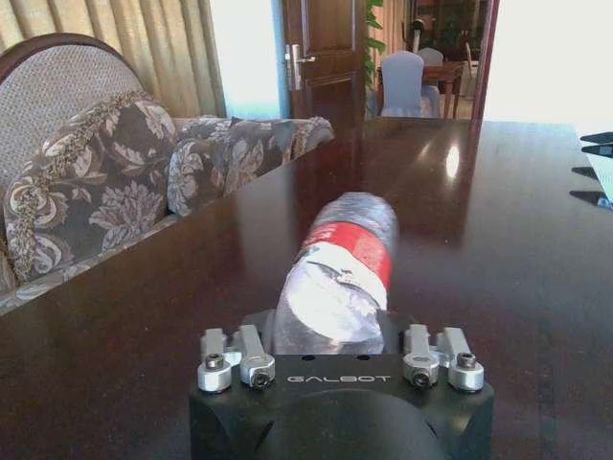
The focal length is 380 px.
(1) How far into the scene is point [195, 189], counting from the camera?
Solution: 134.1 cm.
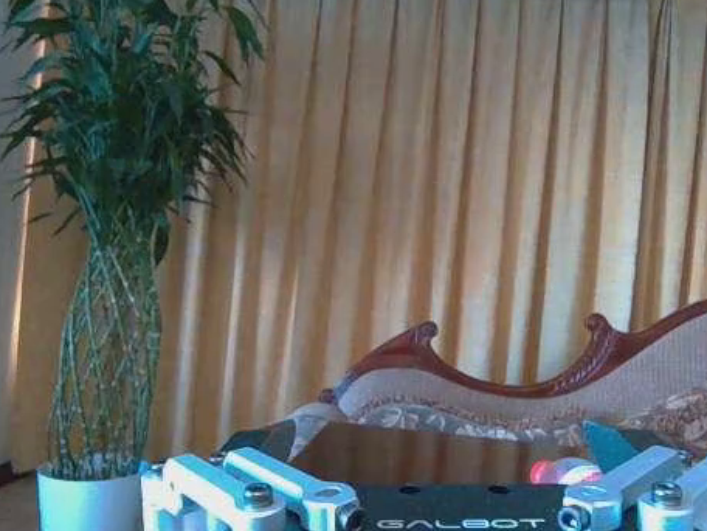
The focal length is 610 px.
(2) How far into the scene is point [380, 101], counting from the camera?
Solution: 262.4 cm.
